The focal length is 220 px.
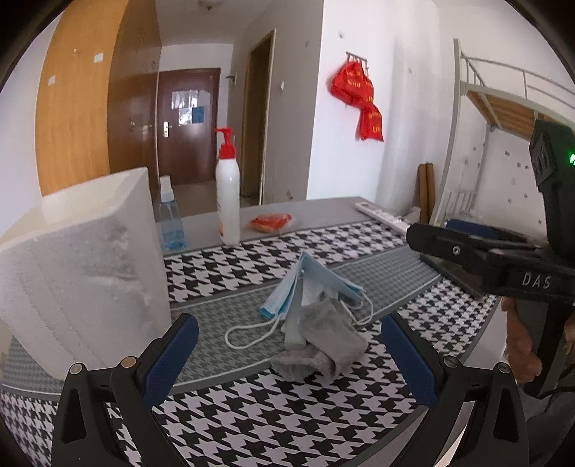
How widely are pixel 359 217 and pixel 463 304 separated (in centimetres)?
34.0

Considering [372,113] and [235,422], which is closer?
[235,422]

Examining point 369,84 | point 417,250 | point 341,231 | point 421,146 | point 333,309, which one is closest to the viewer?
point 417,250

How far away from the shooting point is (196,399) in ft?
0.502

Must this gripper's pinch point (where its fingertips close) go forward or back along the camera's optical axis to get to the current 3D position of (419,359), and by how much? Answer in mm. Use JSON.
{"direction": "back", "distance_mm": 62}

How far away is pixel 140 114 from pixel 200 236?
2.278m

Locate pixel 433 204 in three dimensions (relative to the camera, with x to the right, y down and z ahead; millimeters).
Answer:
(1609, -513, 2064)

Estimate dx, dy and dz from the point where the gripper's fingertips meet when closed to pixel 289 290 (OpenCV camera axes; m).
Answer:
(0.001, 0.010, 0.113)

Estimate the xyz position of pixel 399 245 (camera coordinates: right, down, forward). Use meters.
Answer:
(0.236, -0.010, 0.432)

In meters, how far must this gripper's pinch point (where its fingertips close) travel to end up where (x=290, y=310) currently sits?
0.114

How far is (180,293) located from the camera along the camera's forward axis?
0.886 feet

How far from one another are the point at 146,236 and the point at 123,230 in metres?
0.086

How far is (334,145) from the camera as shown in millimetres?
1386

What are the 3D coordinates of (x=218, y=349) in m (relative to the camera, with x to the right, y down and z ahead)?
(-0.074, 0.103, 0.206)

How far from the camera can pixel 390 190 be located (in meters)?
1.865

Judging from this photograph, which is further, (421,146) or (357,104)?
(421,146)

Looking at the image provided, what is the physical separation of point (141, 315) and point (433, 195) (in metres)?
2.645

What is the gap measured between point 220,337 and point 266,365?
0.060m

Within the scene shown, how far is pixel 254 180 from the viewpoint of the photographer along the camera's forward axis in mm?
2801

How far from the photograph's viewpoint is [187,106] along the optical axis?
2.730m

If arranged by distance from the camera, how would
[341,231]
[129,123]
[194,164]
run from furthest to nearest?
[194,164]
[129,123]
[341,231]

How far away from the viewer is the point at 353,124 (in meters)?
1.356

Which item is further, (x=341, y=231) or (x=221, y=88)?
(x=221, y=88)

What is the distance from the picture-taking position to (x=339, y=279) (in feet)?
0.853

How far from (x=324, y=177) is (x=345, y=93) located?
2.032 feet

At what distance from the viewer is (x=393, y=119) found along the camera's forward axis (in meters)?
1.480

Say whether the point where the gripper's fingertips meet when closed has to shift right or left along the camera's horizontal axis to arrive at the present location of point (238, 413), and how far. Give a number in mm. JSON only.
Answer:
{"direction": "left", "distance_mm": 43}
